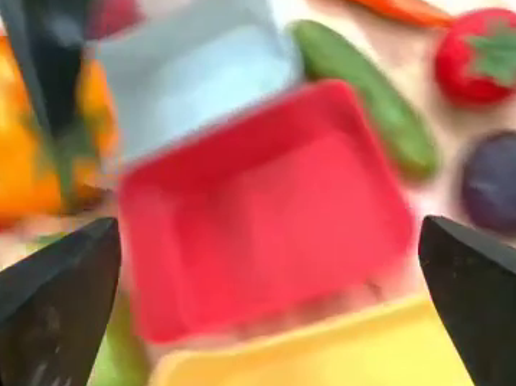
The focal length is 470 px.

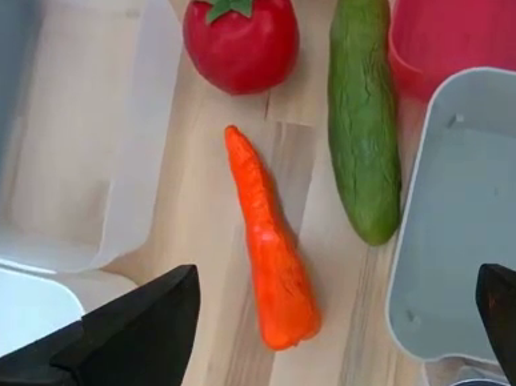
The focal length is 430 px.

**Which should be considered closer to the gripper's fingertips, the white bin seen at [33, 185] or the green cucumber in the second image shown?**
green cucumber

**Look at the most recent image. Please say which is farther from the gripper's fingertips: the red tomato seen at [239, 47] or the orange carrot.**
red tomato

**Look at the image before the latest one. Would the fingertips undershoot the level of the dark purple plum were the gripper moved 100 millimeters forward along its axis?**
Yep.

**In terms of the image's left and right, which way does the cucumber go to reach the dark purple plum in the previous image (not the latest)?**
right

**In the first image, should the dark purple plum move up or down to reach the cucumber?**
up

